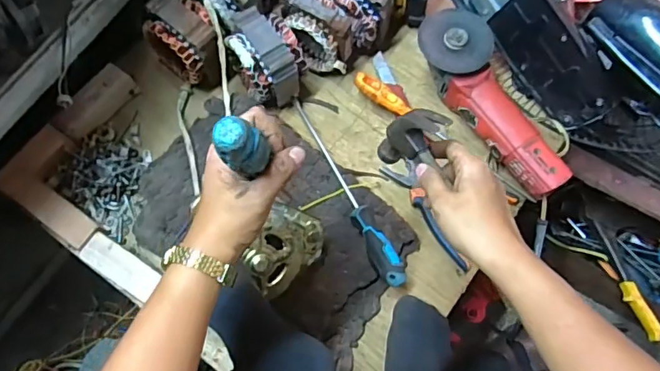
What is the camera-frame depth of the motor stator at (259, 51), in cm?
70.1
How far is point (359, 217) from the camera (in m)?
0.657
